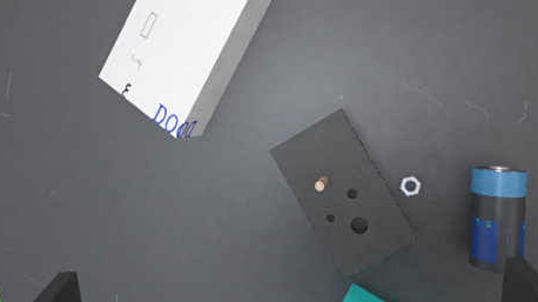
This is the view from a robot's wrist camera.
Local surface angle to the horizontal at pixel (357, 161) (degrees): 0°
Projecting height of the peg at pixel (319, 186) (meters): 0.020 metres
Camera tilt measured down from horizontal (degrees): 76°
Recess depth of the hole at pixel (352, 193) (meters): 0.006 metres
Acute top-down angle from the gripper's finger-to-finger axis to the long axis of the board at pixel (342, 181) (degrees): 61°
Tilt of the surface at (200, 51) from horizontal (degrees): 24°
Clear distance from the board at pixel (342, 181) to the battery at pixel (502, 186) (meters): 0.026 metres
